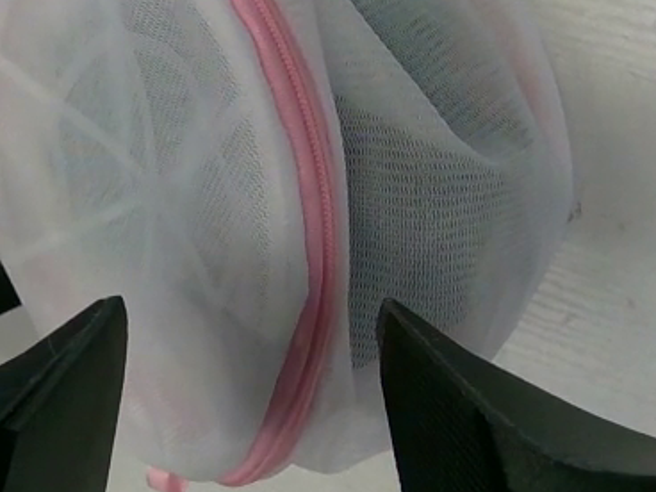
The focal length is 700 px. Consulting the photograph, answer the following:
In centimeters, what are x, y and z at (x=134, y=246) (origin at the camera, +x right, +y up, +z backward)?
(-5.2, 0.0, -18.3)

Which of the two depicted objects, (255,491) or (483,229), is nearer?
(483,229)

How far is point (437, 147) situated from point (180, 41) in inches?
2.39

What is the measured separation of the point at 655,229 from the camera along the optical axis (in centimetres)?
24.2

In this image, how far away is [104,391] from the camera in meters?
0.123

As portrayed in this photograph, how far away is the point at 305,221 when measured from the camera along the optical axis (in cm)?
13.7

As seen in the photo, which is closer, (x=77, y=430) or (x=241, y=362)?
(x=77, y=430)

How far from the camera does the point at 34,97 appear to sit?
195 millimetres

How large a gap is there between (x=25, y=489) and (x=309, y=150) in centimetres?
7.8

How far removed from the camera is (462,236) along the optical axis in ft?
0.546

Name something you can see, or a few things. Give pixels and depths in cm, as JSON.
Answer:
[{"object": "pink zipper", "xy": [314, 198], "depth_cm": 13.6}]

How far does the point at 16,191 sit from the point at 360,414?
131 millimetres

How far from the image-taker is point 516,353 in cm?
26.9

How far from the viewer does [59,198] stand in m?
0.203

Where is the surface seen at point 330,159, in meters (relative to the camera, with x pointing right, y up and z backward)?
(0.000, 0.017, -0.136)

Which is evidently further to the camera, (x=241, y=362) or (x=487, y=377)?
(x=241, y=362)

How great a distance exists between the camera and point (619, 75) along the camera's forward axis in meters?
0.235

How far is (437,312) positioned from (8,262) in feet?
0.488
